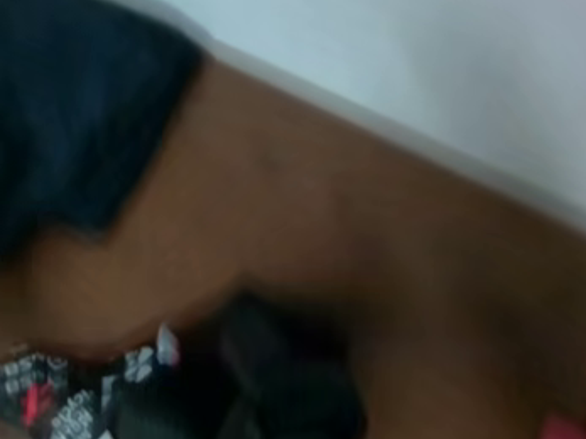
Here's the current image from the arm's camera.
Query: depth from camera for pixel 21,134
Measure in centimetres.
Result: 52.5 centimetres
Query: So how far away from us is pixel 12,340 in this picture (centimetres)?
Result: 48.6 centimetres
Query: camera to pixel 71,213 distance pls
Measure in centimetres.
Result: 51.7 centimetres
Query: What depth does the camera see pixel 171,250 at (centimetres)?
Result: 54.0 centimetres
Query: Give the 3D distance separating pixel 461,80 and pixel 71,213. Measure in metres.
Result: 0.392 metres
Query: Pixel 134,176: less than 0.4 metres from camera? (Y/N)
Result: N
